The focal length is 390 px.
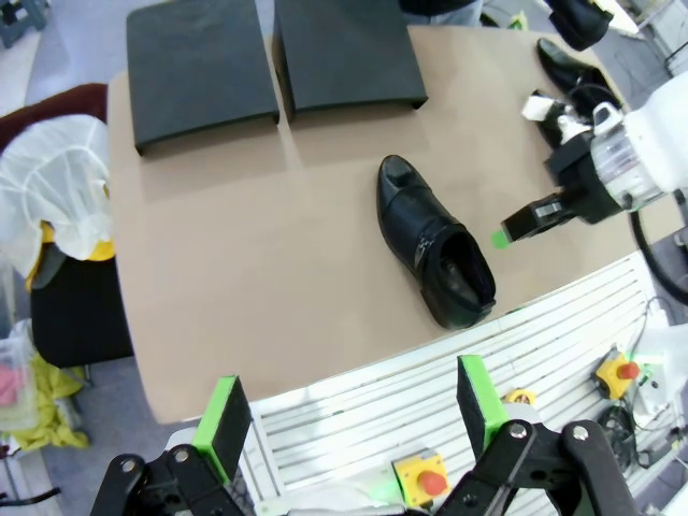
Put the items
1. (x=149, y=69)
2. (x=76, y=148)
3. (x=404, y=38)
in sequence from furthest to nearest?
(x=76, y=148), (x=404, y=38), (x=149, y=69)

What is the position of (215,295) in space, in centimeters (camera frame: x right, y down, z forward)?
(-17.4, 4.1, 50.5)

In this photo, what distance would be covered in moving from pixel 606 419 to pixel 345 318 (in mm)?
648

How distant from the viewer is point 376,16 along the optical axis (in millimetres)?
562

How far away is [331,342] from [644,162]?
42.6cm

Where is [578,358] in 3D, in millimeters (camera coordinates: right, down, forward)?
(506, 204, 727)

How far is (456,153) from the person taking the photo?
0.63 meters

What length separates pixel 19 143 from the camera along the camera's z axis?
2.199ft

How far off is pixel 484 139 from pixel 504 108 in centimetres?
10.9

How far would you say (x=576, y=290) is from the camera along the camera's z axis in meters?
0.77

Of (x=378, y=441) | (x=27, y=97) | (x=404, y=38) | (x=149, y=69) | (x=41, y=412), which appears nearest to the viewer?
(x=149, y=69)

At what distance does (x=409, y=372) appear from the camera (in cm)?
66.3

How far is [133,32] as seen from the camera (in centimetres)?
47.3

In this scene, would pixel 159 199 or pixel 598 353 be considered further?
pixel 598 353

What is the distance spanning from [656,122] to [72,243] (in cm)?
121.6

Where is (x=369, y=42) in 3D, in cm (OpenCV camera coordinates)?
(3.8, -35.6, 55.9)

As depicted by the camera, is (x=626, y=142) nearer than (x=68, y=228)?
Yes

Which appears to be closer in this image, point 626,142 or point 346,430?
point 626,142

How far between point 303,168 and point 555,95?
1.983 feet

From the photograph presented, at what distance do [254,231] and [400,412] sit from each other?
390mm

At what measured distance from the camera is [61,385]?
1.03 meters

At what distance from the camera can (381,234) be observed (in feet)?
1.87

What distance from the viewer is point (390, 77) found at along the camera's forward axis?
22.24 inches
